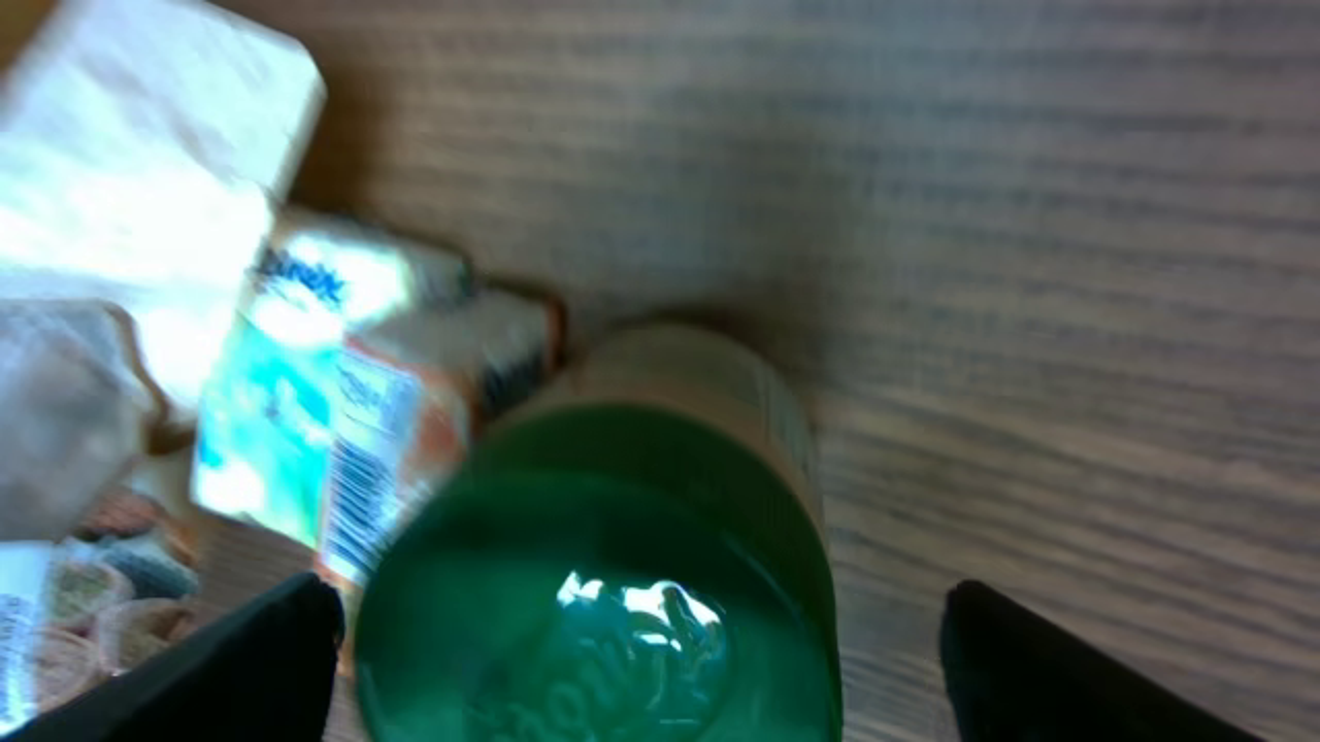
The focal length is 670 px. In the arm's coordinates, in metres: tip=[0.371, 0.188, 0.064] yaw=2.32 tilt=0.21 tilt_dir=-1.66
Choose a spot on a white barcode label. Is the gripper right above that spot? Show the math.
White barcode label: at (378, 400)
Spot straight below the gripper: (652, 613)
Gap right in the image ≈ -0.050 m
Gap up in the image ≈ 0.023 m
Image right, in the arm's axes = (cos(yaw), sin(yaw)) = (cos(2.32), sin(2.32)) = (-0.681, 0.732)
Image up, in the arm's axes = (-sin(yaw), cos(yaw)) = (-0.732, -0.681)
Move = gap right × image right + gap up × image up = -0.050 × (-0.681, 0.732) + 0.023 × (-0.732, -0.681) = (0.017, -0.052) m
Goal = tip + move = (0.371, 0.188) + (0.017, -0.052) = (0.388, 0.136) m
Length of the move = √(0.017² + (-0.052)²) = 0.055 m
Lined up (within 0.02 m)? 0.055 ≥ 0.02, so no
